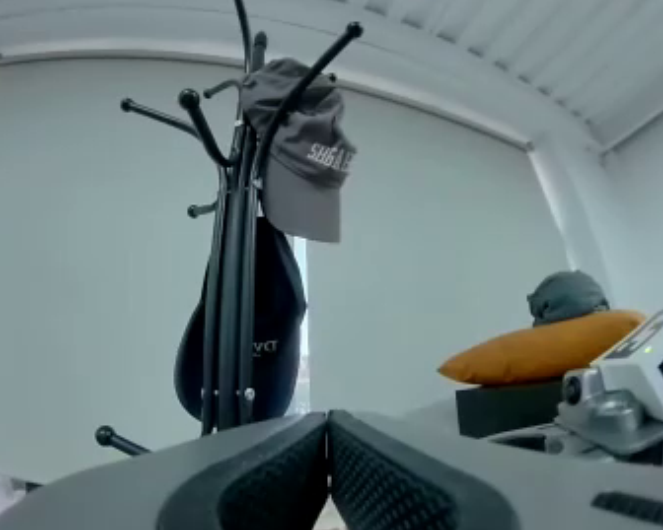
How far does the grey cap at (x=302, y=152) lie from the point of view of this shot?
363 millimeters.

I'd like the distance from the camera to pixel (x=322, y=276).
1047 millimeters.

